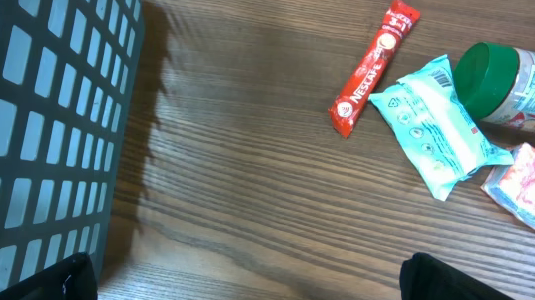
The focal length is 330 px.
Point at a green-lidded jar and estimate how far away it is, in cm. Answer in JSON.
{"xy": [513, 81], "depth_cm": 26.5}
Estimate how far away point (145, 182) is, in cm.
33.8
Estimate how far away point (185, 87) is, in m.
0.348
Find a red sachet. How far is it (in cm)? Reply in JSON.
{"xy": [402, 15], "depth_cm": 33.3}
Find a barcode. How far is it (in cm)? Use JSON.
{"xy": [439, 75], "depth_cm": 30.1}
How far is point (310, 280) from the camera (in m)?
0.318
